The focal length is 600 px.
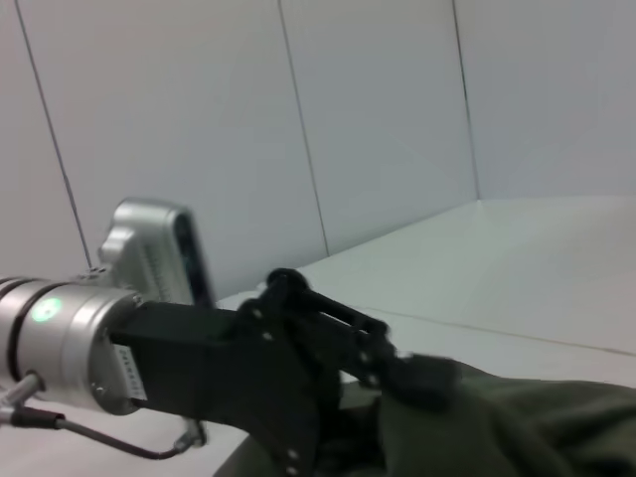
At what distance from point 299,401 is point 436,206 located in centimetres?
100.0

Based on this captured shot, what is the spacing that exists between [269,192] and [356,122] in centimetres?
22.3

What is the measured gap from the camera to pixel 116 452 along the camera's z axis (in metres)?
0.500

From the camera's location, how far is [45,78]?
2.610 ft

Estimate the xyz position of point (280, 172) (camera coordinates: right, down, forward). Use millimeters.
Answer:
(-73, -114, 1016)

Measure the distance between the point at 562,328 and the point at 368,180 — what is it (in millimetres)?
615

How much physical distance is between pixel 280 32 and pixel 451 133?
432 mm

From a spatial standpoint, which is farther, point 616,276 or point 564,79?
point 564,79

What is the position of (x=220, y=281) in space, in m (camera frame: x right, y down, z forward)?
(-0.166, 0.067, 0.963)

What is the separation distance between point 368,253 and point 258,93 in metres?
0.321

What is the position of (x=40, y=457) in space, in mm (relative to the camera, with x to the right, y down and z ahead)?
(-242, 186, 519)

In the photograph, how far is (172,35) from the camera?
889 millimetres

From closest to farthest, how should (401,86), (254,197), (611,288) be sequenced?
(611,288)
(254,197)
(401,86)

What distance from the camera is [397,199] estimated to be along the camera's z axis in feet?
3.845

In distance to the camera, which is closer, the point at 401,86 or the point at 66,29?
the point at 66,29

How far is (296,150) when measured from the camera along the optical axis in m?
1.031

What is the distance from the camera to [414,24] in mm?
1160

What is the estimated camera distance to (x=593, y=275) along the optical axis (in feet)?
2.254

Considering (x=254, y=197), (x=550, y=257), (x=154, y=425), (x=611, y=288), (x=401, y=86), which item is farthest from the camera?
(x=401, y=86)

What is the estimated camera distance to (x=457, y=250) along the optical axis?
36.51 inches

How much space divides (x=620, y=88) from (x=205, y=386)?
3.164ft

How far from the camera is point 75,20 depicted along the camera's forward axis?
0.810 metres

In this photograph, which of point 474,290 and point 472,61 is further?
point 472,61
